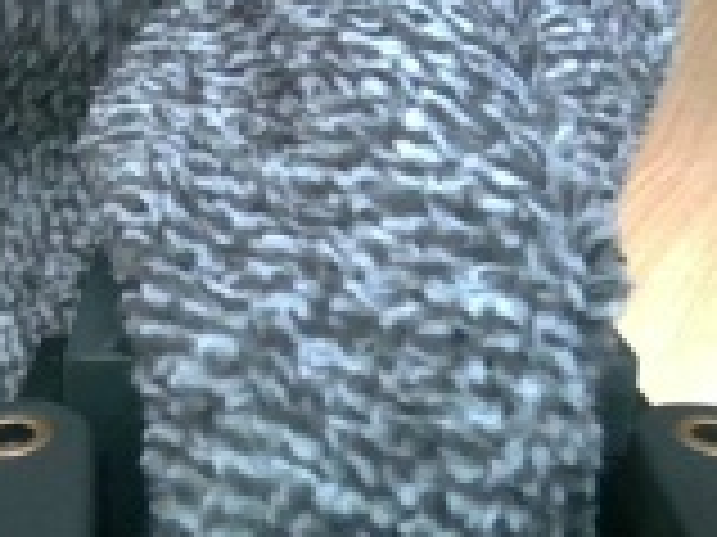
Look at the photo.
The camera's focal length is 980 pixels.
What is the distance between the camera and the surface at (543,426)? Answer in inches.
~3.0in
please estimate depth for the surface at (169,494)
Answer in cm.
~7.3cm
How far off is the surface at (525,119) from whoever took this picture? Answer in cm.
~8.8cm
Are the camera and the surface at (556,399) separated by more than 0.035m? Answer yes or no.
Yes
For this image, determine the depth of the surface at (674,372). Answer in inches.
~7.2in
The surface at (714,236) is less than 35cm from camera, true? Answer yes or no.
Yes
